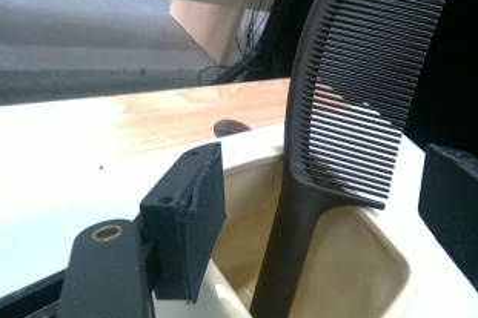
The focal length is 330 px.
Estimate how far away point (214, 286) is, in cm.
7.7
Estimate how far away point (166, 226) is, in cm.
6.8
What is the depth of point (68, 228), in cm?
20.0
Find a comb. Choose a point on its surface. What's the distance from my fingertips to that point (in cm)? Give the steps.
Where the fingertips would meet: pixel (318, 168), depth ≈ 11.2 cm
Comb: pixel (371, 22), depth ≈ 11.6 cm
Forward = object depth - fingertip depth = 11.6 - 11.2 = 0.4 cm
Right of the fingertips ≈ 1.9 cm
Down from the fingertips ≈ -5.1 cm
Distance = √(forward² + right² + down²) = √(0.4² + 1.9² + (-5.1)²) = 5.5 cm
